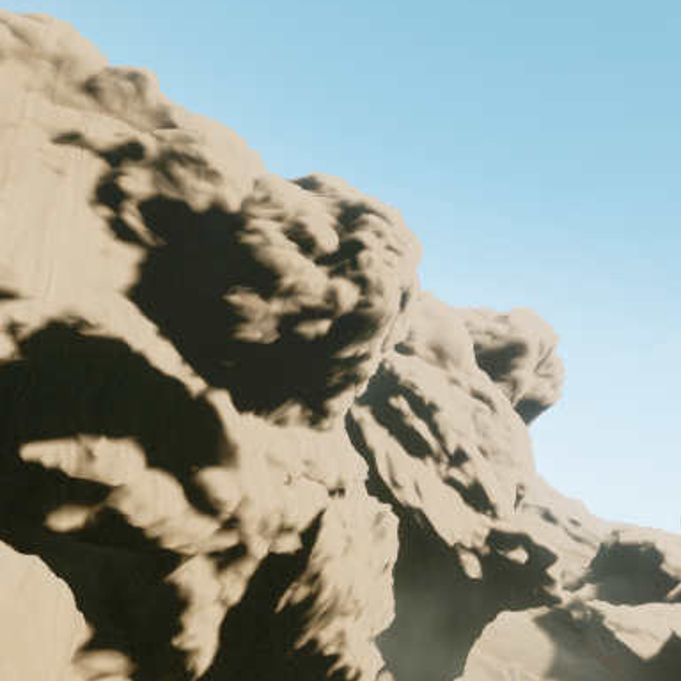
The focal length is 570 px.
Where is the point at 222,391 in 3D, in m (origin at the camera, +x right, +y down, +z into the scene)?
(-6.41, 3.00, 32.15)

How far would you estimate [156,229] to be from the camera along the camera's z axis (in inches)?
1452

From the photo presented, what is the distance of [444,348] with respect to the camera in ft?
225

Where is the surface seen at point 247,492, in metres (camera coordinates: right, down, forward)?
(-4.90, 8.23, 30.14)

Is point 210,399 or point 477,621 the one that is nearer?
point 210,399

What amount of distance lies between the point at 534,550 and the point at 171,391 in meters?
36.9

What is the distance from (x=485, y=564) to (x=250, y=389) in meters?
29.3

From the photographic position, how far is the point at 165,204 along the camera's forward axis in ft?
123

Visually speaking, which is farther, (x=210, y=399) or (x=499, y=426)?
(x=499, y=426)

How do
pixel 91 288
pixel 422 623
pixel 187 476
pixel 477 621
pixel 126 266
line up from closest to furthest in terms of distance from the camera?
pixel 187 476
pixel 91 288
pixel 126 266
pixel 422 623
pixel 477 621

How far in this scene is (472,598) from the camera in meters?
49.0

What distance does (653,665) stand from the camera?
48.0 metres

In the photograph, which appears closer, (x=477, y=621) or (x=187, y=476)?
(x=187, y=476)

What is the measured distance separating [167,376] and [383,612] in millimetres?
25384

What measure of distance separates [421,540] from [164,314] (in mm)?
30282

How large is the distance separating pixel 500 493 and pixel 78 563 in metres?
38.7

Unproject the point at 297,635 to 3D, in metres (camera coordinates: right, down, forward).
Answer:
(-2.46, 16.81, 30.64)

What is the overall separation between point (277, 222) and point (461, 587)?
117 feet

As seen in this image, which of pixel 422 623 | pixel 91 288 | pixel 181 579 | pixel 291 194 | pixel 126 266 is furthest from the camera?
pixel 422 623

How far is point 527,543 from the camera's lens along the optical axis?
50.2 meters

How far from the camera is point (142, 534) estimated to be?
27656mm

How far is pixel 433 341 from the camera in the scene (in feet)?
226

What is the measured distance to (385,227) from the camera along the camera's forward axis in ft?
134
